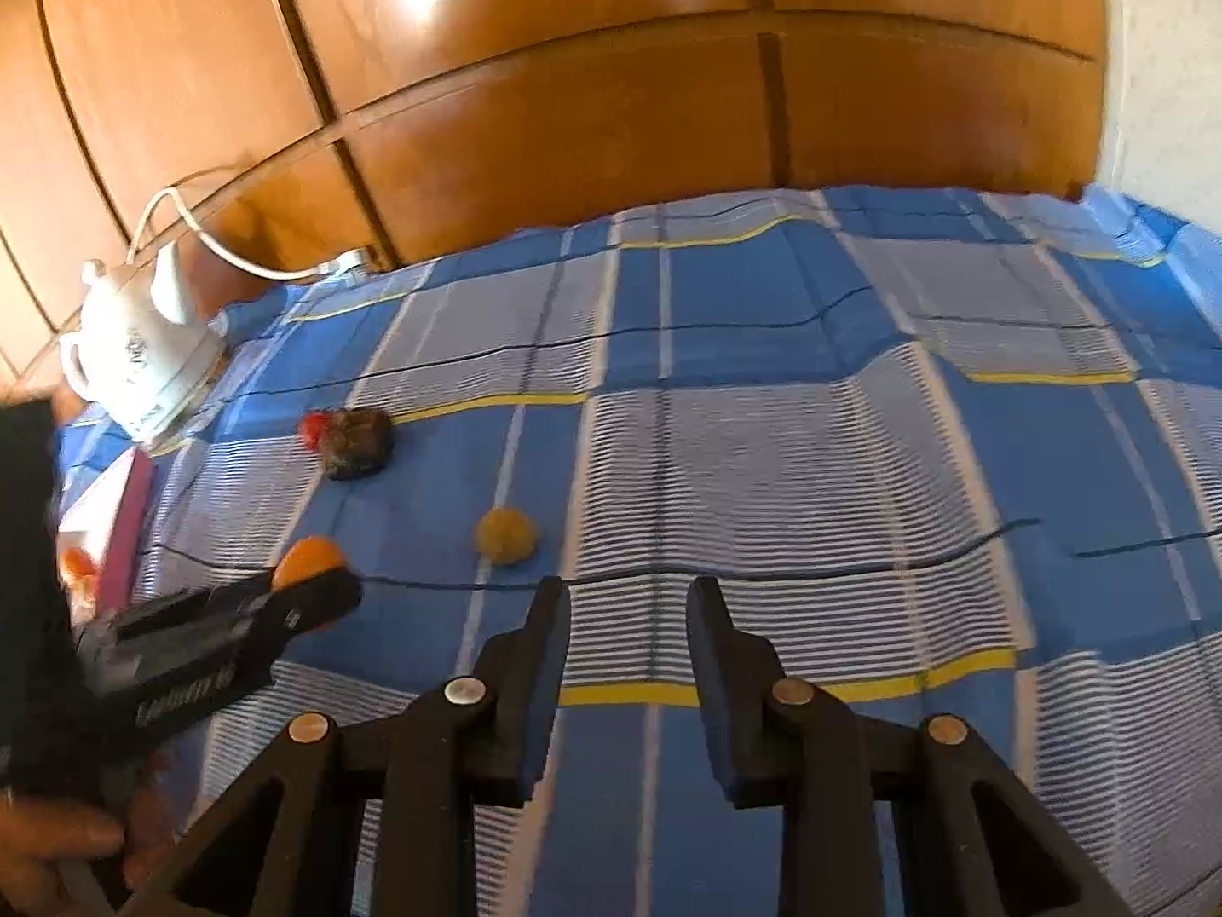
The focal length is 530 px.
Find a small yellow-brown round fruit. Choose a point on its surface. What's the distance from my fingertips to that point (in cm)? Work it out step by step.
Where the fingertips would meet: at (631, 596), depth ≈ 12.9 cm
Small yellow-brown round fruit: at (508, 535), depth ≈ 20.6 cm
Forward = object depth - fingertip depth = 20.6 - 12.9 = 7.7 cm
Right of the fingertips ≈ -4.9 cm
Down from the fingertips ≈ -0.3 cm
Distance = √(forward² + right² + down²) = √(7.7² + (-4.9)² + (-0.3)²) = 9.1 cm
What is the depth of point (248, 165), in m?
0.374
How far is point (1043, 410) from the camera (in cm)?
20.8
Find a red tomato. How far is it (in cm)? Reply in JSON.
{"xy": [314, 423], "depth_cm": 28.1}
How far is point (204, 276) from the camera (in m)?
0.478
